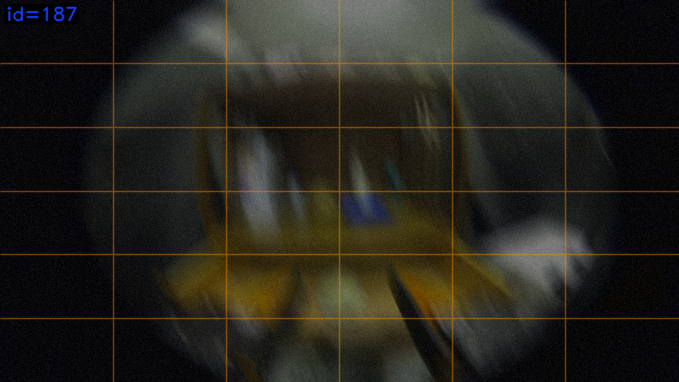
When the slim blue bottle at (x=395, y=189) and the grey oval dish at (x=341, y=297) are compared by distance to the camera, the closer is the grey oval dish.
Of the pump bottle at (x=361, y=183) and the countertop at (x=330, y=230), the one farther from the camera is the pump bottle.
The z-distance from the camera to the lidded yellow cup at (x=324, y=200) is 53.3 cm.
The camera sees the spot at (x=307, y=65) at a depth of 105.5 cm.
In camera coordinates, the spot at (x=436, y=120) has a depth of 36.9 cm.
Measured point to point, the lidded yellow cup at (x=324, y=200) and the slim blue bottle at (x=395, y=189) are 22.5 cm apart.
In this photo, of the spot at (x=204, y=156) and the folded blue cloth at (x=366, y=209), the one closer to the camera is the spot at (x=204, y=156).
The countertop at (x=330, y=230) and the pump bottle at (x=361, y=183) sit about 22.9 cm from each other.
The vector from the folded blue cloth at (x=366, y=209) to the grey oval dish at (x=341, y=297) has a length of 29.7 cm.
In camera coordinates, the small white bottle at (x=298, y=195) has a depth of 53.0 cm.
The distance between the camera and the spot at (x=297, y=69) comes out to 105.2 cm.
